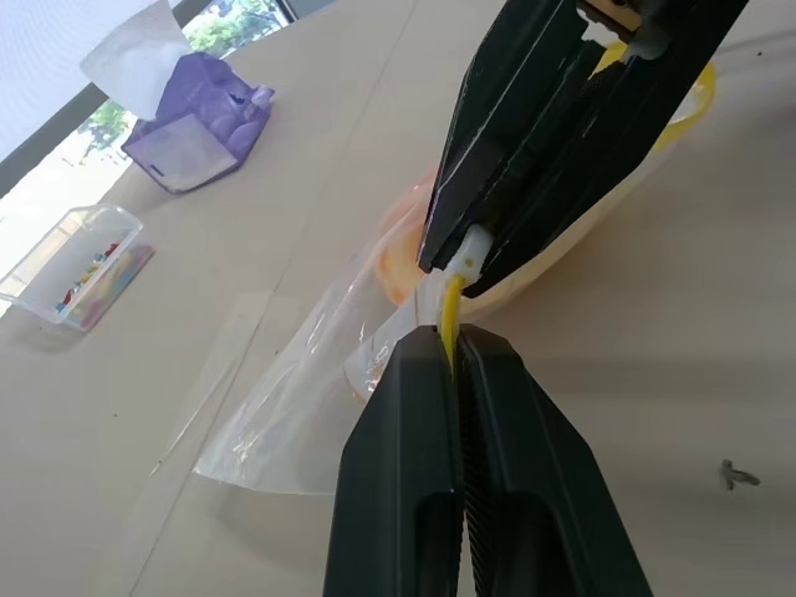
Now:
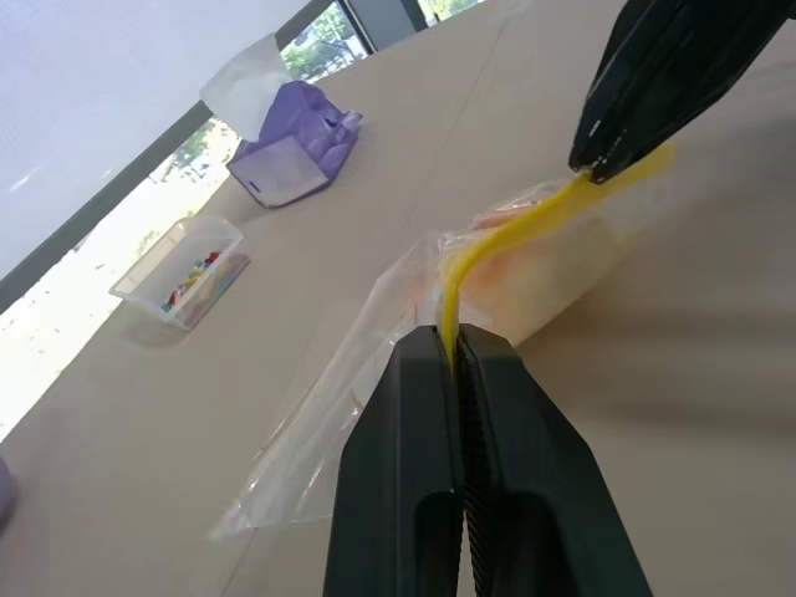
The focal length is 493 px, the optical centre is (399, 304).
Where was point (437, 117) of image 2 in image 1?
[351, 92]
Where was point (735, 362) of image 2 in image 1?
[642, 347]
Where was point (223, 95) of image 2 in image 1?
[109, 68]
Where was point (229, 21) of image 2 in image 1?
out of view
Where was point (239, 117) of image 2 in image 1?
[131, 93]
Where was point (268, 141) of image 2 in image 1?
[165, 119]
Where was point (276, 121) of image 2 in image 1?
[174, 97]
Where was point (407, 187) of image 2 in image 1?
[319, 167]
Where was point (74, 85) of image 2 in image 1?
out of view
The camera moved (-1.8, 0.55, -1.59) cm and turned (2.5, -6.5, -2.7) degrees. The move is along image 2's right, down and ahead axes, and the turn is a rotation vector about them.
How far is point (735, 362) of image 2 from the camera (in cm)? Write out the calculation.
Match in image 1: (642, 347)
Lens distortion: small
Corrected for the turn = (642, 347) rotated by (-2.5, 6.5, 2.7) degrees = (715, 386)
Shift in y = 386 − 362 = 24 px
Pixels from centre = 386 − 304 = 82 px
Depth = (focal length × move down − pixels from centre × move ahead) ÷ shift = (493 × 0.55 − 82 × (-1.59)) ÷ 24 = (271.15 − (-130.38)) ÷ 24 = 401.53 ÷ 24 = 16.7 cm
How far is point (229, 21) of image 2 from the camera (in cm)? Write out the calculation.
Match in image 1: out of view, so can't triangulate
Estimated depth ≈ 83.4 cm
